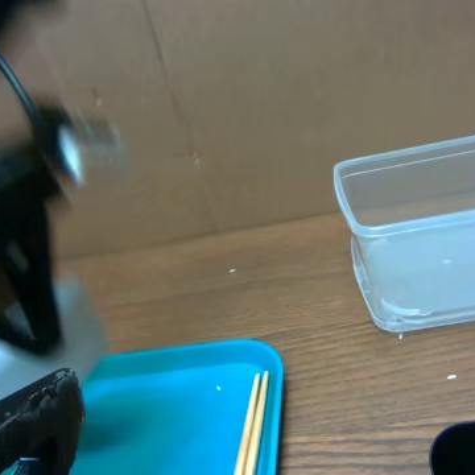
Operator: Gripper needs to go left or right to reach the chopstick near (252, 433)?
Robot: left
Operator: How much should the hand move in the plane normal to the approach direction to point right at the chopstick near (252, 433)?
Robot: 2.4 cm left, 18.1 cm down
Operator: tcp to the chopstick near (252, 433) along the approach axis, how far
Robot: 14.5 cm
